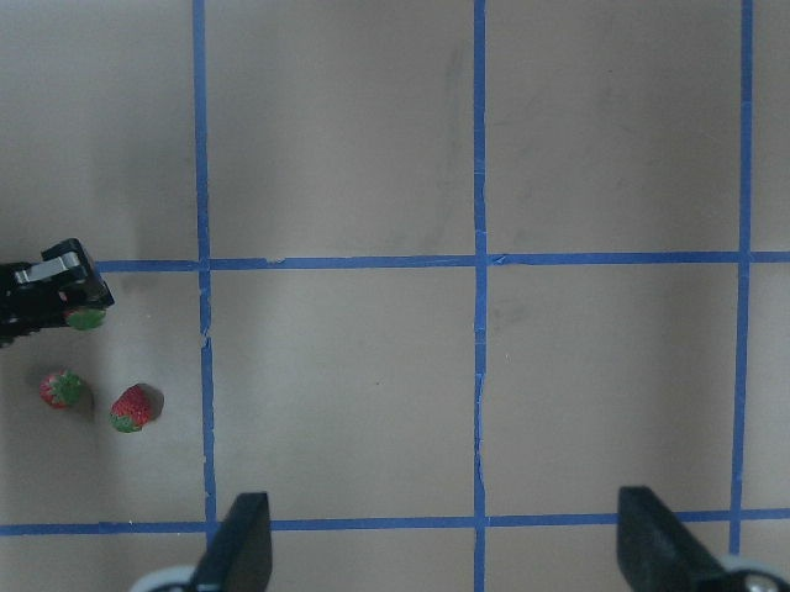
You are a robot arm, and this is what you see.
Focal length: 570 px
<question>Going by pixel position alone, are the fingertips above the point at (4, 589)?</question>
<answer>Yes.</answer>
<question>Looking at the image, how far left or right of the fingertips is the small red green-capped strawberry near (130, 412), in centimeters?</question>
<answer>24.1 centimeters left, approximately.</answer>
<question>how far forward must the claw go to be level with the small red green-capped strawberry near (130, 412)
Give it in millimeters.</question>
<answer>The small red green-capped strawberry near (130, 412) is 315 millimeters ahead.</answer>
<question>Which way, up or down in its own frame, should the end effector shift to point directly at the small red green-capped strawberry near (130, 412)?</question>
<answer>For pointing at the small red green-capped strawberry near (130, 412), the required vertical shift in the gripper's own frame is down.</answer>
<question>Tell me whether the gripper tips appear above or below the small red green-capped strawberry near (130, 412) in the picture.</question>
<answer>In the picture, the gripper tips are below the small red green-capped strawberry near (130, 412).</answer>
